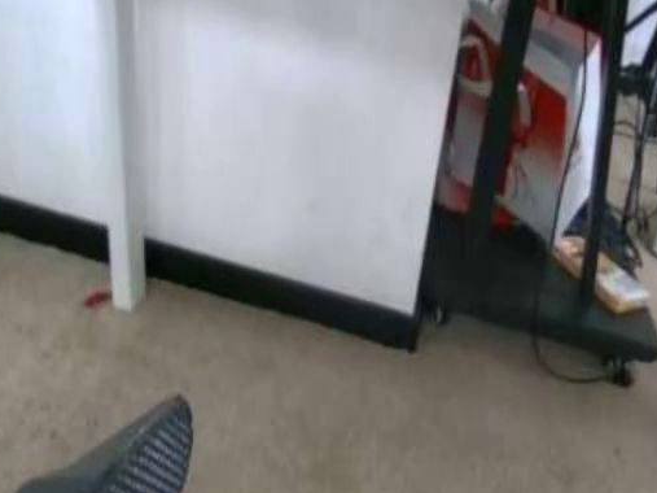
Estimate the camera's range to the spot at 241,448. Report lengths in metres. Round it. Approx. 0.77 m.
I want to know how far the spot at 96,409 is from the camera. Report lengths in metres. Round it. Approx. 0.79 m.
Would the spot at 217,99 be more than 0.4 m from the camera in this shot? Yes.
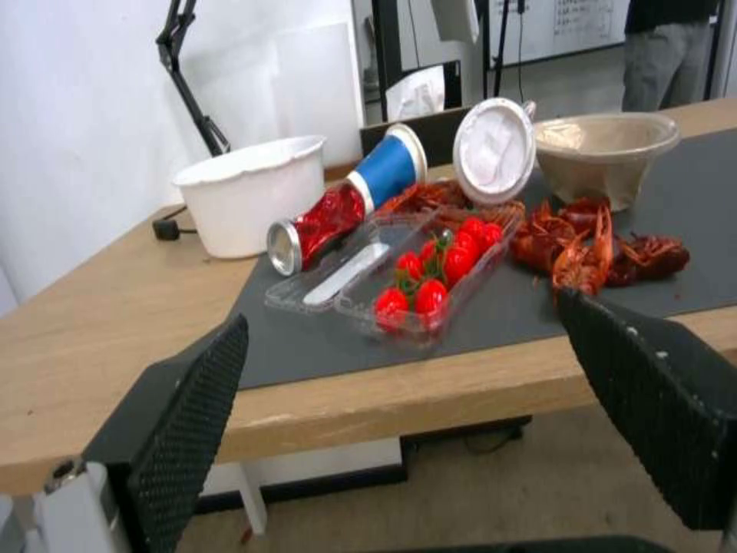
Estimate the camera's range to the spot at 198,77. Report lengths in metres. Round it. Approx. 0.75 m.
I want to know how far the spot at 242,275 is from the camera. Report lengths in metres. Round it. Approx. 0.45 m.
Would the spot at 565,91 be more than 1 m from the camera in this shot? Yes.
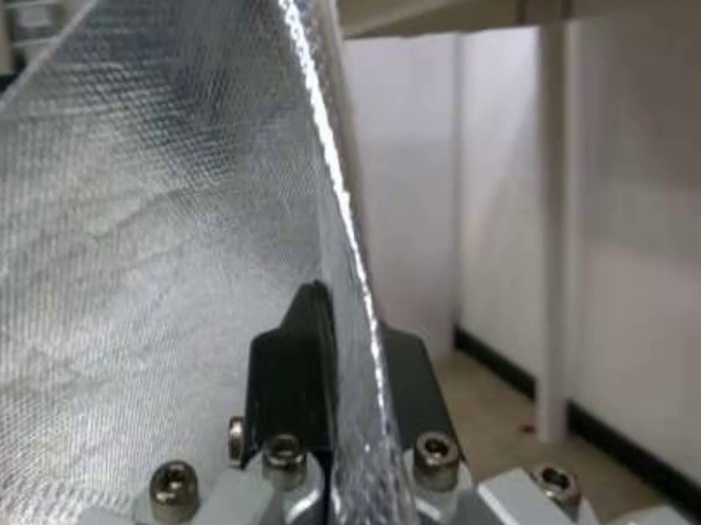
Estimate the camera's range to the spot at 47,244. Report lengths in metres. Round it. Approx. 0.16 m.
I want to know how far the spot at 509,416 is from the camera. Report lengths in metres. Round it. Approx. 1.34 m.
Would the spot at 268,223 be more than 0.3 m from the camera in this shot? No.
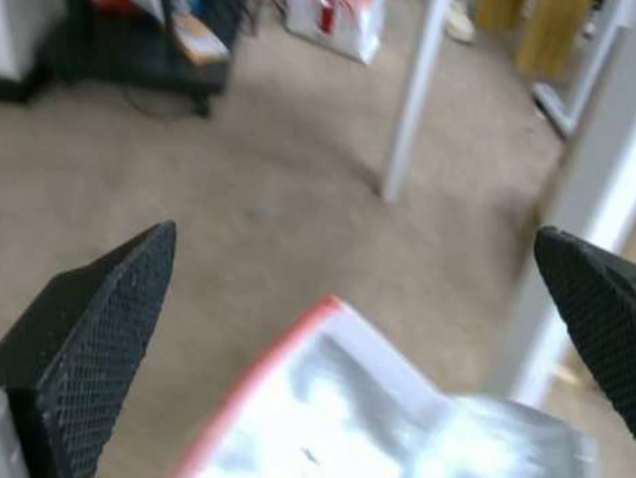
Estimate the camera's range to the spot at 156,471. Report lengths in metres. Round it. Approx. 0.52 m.
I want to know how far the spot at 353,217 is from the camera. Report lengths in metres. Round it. Approx. 0.90 m.
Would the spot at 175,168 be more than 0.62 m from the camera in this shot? Yes.
